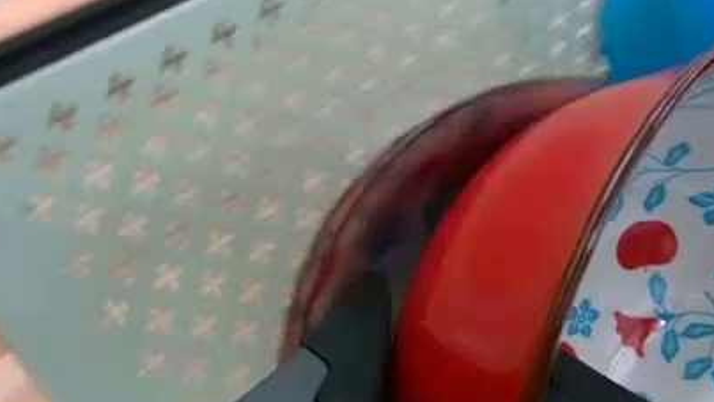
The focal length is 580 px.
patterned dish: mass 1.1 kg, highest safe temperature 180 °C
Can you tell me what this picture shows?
A close, tilted view shows a red bowl-like dish with a fruit and leaf pattern inside, next to a darker red rounded item, with a pale green surface marked with small crosses behind them and something bright blue in the corner.
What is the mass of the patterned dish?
The patterned dish has a mass of 1.1 kg.
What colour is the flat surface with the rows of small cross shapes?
It is a pale grey-green.
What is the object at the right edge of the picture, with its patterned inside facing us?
A bowl-like dish
Pick the nearer of the spot at 534,261 and the spot at 241,98. Use a full sentence.
Of the spot at 534,261 and the spot at 241,98, the lower depth value goes to the spot at 534,261.
